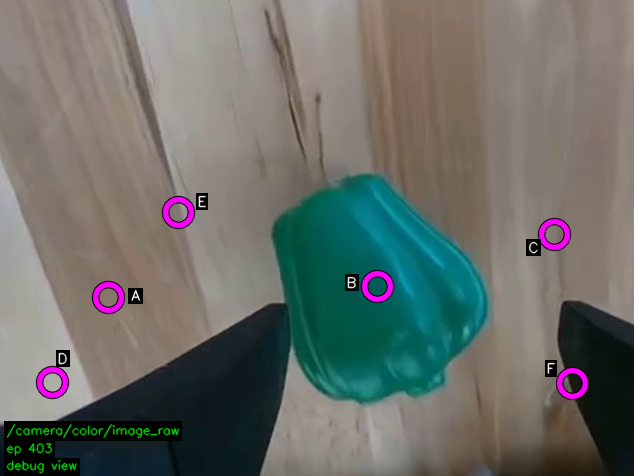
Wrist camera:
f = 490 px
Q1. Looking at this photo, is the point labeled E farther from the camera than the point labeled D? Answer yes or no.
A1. No.

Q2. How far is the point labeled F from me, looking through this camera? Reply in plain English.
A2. I'd say 9 cm.

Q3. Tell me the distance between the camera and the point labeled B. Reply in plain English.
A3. The camera is 11 cm from the point labeled B.

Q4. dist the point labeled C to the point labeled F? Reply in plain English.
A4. That's roughly 6 cm.

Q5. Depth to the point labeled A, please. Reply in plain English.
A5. Close to 16 cm.

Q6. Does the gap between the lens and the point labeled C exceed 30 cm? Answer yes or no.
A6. No.

